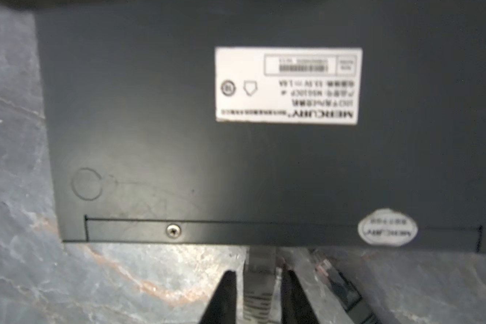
> Would the tool's pointing direction hit within 2 centimetres of the black plug at (340, 286)?
no
> how far left or right do the fingers have to go to be in line with the point at (260, 294)
In cm, please.
0.2 to the right
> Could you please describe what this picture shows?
A dark, flat electronic device with a white printed label and an oval sticker lies on a gray marble-patterned surface, with dark gripper fingers and a dark cable connector near the bottom edge.
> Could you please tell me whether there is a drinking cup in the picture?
No, there is no drinking cup in the picture.
